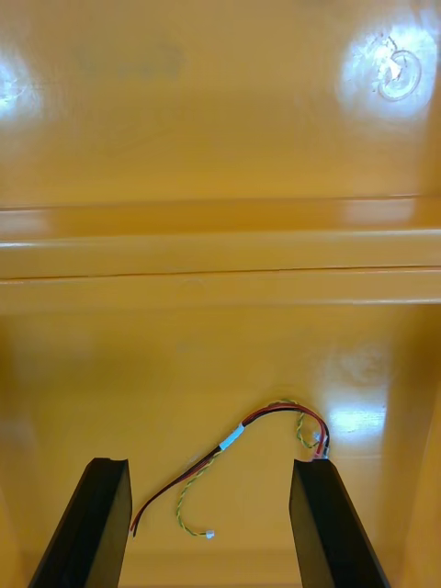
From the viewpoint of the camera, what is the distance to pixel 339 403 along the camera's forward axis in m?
0.23

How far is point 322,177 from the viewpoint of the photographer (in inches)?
7.38

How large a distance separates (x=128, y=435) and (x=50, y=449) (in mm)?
57

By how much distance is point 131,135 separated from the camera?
18.0 centimetres

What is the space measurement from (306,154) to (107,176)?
10.3 centimetres

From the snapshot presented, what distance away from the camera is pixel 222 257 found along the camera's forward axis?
0.14 meters

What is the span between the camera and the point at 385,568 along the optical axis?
0.29 metres

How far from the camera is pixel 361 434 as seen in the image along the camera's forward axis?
0.798ft

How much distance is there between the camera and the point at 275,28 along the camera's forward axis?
16.5 cm

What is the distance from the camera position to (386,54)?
0.553 feet

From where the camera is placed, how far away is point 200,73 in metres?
0.17

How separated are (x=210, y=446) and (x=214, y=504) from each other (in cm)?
5.5

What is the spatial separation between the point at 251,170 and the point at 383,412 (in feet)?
0.58

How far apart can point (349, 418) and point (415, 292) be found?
0.424 feet

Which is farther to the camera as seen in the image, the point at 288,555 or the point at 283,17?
the point at 288,555

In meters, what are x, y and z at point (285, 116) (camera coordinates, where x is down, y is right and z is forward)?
(-0.087, 0.036, 0.177)

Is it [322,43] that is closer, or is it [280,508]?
[322,43]

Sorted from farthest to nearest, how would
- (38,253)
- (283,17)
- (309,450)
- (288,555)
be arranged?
1. (288,555)
2. (309,450)
3. (283,17)
4. (38,253)

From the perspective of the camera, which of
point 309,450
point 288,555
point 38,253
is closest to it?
point 38,253

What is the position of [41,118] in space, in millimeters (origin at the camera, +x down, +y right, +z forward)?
(-87, -84, 177)

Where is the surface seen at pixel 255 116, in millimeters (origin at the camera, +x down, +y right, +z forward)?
(-87, 21, 177)

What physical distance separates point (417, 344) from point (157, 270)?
17.2 cm

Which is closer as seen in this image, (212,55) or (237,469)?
(212,55)
